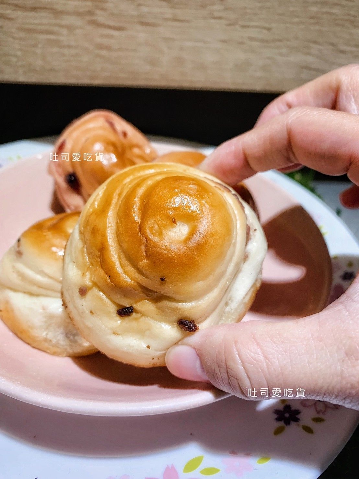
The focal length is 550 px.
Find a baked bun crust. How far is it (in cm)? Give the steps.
Pixel: (160, 260)
Edge pixels: (76, 326), (240, 199)
Apparent size = √((240 - 76)² + (326 - 199)²) = 207 px
Physical size ≈ 6.5 cm
Depth = focal length · physical size / apparent size = 550 · 6.5 / 207 = 17.3 cm
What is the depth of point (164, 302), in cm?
17.2
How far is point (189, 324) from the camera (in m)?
0.171
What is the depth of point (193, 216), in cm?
16.9
